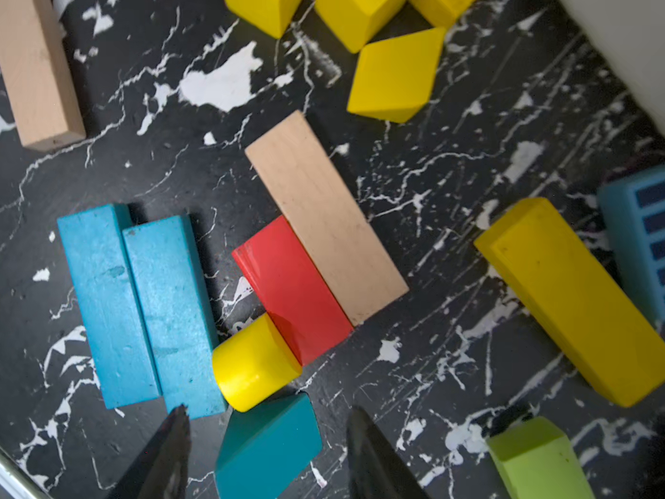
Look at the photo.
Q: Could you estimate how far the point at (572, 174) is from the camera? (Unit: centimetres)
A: 17.2 centimetres or so.
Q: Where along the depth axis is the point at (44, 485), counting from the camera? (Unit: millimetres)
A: Close to 151 millimetres.
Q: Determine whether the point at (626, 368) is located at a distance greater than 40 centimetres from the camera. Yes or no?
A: No.
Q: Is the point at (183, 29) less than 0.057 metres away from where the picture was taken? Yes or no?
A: No.
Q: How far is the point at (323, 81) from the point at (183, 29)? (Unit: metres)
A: Around 0.071 metres, point to point.
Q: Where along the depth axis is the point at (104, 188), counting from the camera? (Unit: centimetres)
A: 14.1 centimetres, roughly.
